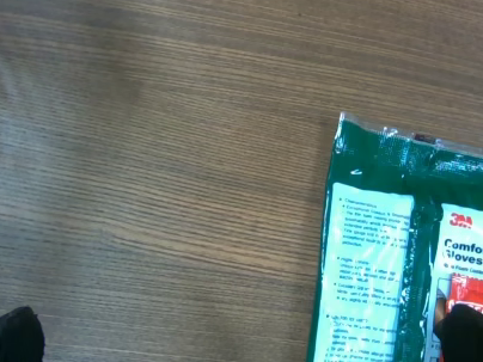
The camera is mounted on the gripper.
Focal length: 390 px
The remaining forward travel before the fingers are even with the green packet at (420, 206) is 14.2 centimetres.
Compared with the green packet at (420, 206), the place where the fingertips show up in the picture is lower.
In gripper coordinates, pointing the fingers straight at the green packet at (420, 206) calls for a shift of 10.9 centimetres to the right and 4.3 centimetres down.
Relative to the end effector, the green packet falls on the right.
